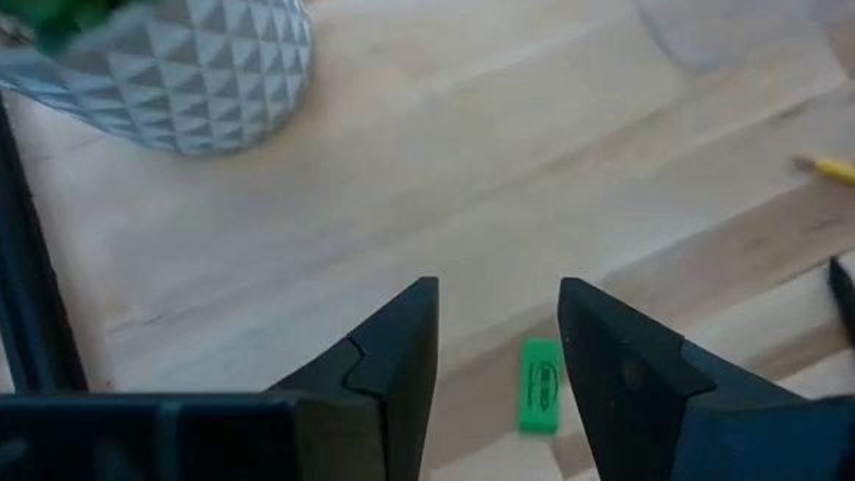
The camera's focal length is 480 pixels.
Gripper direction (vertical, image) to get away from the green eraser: up.
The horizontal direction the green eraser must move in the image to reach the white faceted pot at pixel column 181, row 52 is left.
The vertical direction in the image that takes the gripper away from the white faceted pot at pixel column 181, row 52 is down.
